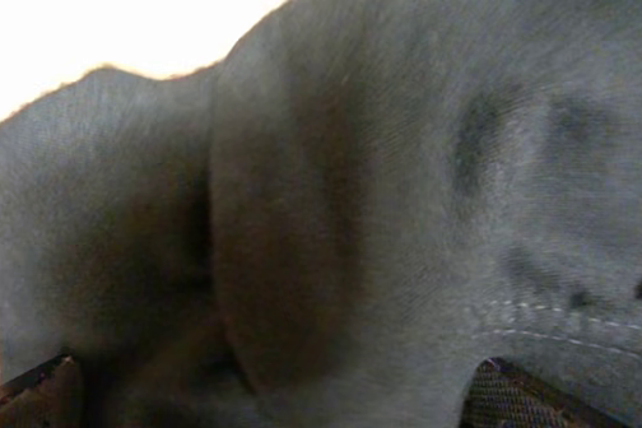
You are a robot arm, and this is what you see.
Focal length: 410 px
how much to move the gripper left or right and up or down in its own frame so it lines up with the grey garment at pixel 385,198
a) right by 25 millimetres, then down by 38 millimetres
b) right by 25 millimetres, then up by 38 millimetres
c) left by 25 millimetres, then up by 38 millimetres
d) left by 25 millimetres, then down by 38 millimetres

b)

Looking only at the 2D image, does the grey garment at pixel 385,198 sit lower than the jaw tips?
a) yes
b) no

b)

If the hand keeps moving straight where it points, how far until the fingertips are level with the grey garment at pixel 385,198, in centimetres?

1.6 centimetres

